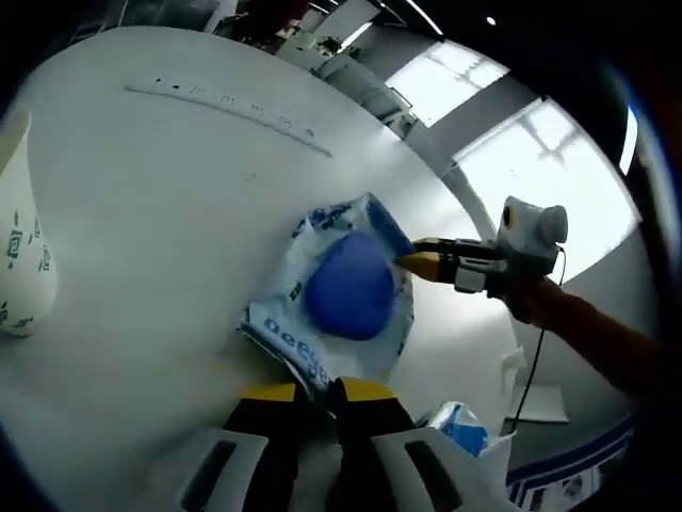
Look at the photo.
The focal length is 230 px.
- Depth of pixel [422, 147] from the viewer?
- Estimated at 1097 millimetres.
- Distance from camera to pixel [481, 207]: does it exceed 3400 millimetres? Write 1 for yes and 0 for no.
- 0
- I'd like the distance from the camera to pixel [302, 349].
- The depth is 109 millimetres.
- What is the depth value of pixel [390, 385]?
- 169 millimetres.
